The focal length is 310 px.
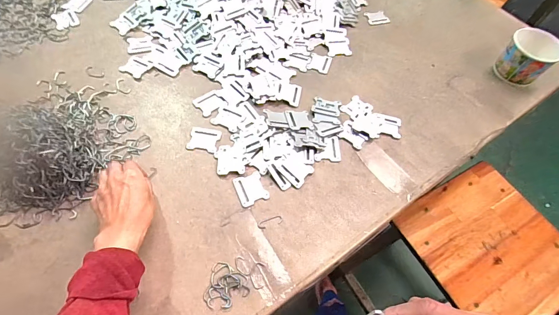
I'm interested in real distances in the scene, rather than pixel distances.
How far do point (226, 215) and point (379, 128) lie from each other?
0.30m

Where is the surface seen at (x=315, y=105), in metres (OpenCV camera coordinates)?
(0.065, -0.096, 0.571)

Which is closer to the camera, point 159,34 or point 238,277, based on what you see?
point 238,277

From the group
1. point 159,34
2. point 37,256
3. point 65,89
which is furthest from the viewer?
point 159,34

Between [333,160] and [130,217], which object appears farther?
[333,160]

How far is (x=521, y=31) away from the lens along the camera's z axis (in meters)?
0.59

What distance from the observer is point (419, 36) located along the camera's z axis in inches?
27.45

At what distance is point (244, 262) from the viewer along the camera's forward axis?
430mm

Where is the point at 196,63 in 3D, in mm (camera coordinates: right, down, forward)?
(-161, -184, 606)

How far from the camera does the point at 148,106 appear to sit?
555mm

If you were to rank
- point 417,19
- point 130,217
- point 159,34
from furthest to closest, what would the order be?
point 417,19, point 159,34, point 130,217

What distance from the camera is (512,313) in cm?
56.9

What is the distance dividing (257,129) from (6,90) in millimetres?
457

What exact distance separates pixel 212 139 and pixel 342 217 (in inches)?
9.72

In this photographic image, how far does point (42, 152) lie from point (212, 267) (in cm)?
28.4

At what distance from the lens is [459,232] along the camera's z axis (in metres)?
0.64

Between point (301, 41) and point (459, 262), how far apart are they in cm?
54.1

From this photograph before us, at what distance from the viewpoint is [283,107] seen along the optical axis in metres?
0.56

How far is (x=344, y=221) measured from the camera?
468mm

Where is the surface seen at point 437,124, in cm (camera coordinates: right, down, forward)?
(28.7, -6.1, 56.7)

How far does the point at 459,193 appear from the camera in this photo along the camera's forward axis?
68.4 centimetres

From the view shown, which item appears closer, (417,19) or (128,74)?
(128,74)

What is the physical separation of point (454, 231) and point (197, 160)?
526 mm
